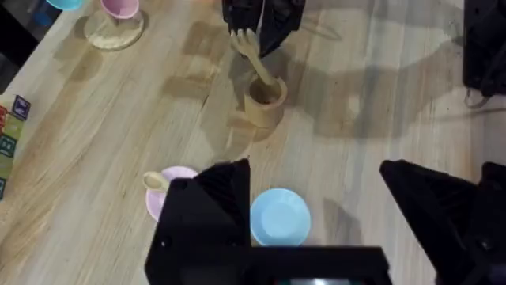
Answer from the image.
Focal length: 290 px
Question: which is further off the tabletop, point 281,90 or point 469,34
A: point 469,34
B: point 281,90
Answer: B: point 281,90

